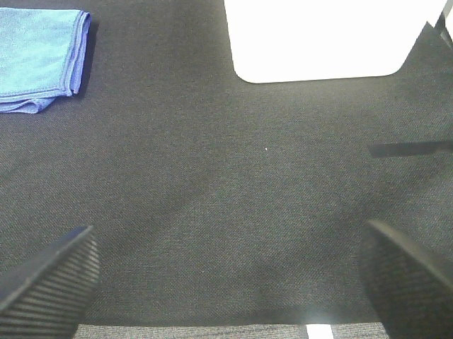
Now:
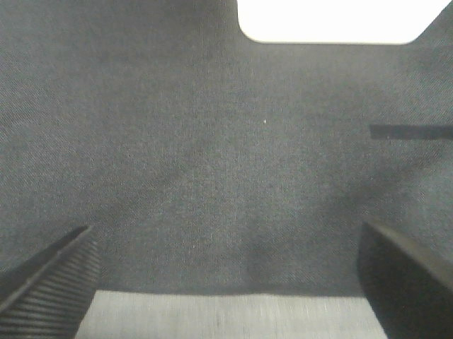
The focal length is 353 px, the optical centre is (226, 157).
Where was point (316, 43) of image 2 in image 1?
[307, 80]
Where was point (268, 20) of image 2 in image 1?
[260, 61]
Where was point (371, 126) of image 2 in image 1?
[369, 146]
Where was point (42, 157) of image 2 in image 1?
[54, 195]
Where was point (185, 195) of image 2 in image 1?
[192, 222]
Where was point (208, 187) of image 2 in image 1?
[215, 212]
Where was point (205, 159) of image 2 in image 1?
[211, 187]
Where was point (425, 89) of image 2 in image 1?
[416, 111]
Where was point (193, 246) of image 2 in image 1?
[202, 270]
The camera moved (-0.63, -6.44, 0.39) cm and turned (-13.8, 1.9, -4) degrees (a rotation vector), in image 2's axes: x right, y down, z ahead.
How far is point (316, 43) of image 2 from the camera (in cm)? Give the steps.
In image 1: (307, 80)
Lens distortion: small
With the camera's turn undone = (307, 80) rotated by (13.8, -1.9, 4) degrees = (310, -9)
Shift in y = -9 - 43 = -52 px
Pixels from centre = -9 - 157 = -166 px
Depth = (focal length * move down - pixels from centre * move ahead) / shift = (353 * (-6.44) - (-166) * 0.39) / (-52) = (-2273.32 - (-64.74)) / (-52) = -2208.58 / (-52) = 42.5 cm
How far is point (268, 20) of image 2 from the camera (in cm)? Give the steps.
In image 1: (260, 61)
Lens distortion: small
With the camera's turn undone = (260, 61) rotated by (13.8, -1.9, 4) degrees = (261, -36)
Shift in y = -36 - 20 = -56 px
Pixels from centre = -36 - 157 = -193 px
Depth = (focal length * move down - pixels from centre * move ahead) / shift = (353 * (-6.44) - (-193) * 0.39) / (-56) = (-2273.32 - (-75.27)) / (-56) = -2198.05 / (-56) = 39.3 cm
